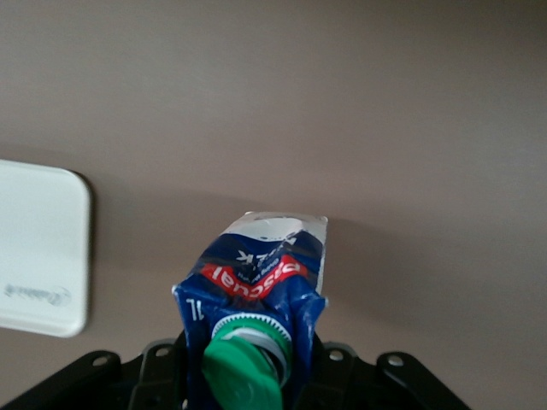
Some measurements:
**Question:** Depth of the spot at pixel (21, 32) from the viewer in mm? No need to be exact.
**Answer:** 369 mm

**Question:** What distance is there between the spot at pixel (19, 325) and the spot at pixel (355, 292) in mm? No need to be exact.
**Answer:** 440 mm

**Question:** Could you tell me how far apart the spot at pixel (21, 32) and the spot at pixel (385, 202) really are in mm? No need to be exact.
**Answer:** 451 mm

**Question:** Tell me the distance from the camera to the spot at pixel (117, 160). Report lengths in mm. No need to be exact.
**Answer:** 388 mm

**Question:** What is the distance between the camera and the spot at pixel (385, 202) in mm? No need to be exact.
**Answer:** 374 mm

**Question:** At what distance from the camera does the spot at pixel (47, 139) appear in mm? No need to be exact.
**Answer:** 389 mm

